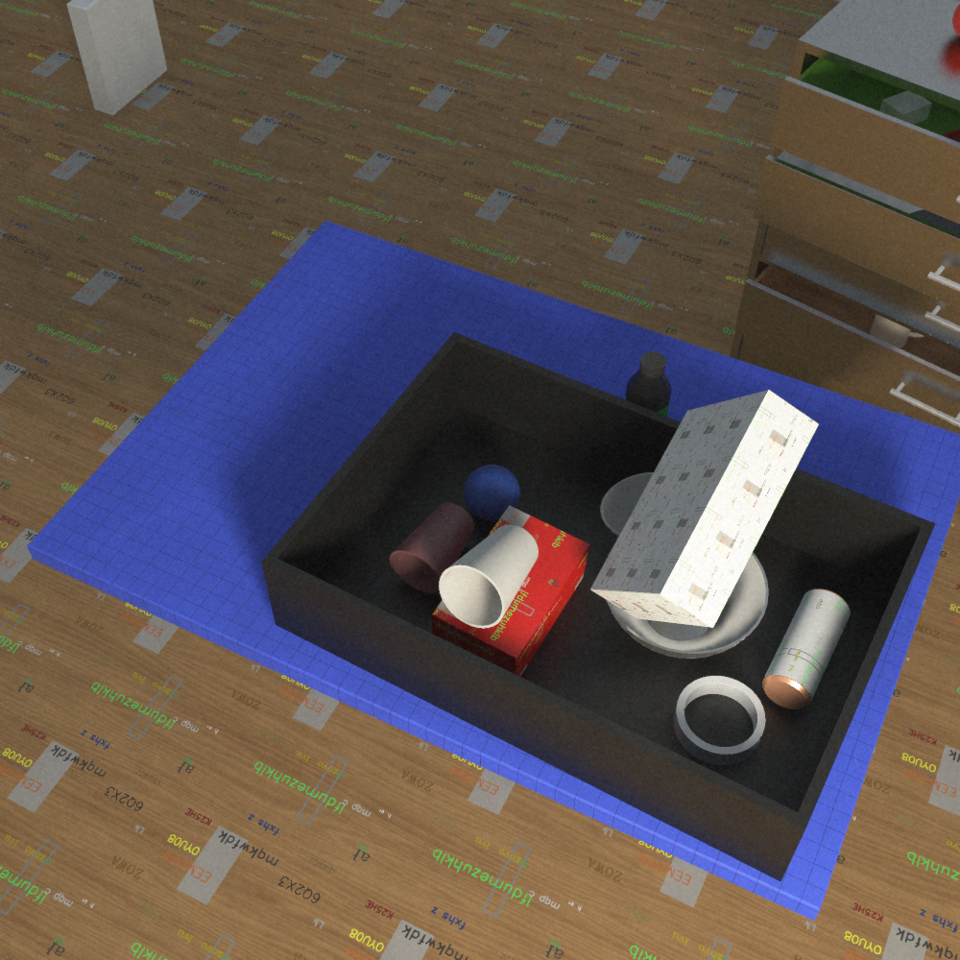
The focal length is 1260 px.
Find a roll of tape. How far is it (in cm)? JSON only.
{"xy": [730, 691], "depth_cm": 134.6}
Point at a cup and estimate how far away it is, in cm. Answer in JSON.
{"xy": [433, 547], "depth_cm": 140.0}
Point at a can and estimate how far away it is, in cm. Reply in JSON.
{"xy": [806, 649], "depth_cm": 133.1}
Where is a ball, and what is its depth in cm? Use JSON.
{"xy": [491, 492], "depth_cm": 145.8}
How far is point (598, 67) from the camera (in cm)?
345.6
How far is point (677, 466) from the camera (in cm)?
129.7
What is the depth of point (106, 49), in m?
3.186
